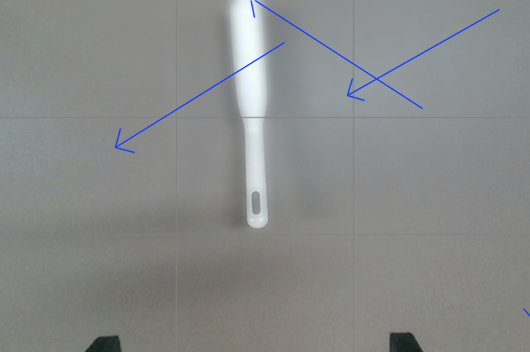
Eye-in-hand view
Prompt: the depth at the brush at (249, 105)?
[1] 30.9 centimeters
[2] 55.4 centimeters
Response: 2

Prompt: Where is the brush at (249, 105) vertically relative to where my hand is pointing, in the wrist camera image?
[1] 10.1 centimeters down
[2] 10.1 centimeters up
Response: 2

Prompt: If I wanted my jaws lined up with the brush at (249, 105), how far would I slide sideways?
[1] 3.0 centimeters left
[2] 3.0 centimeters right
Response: 1

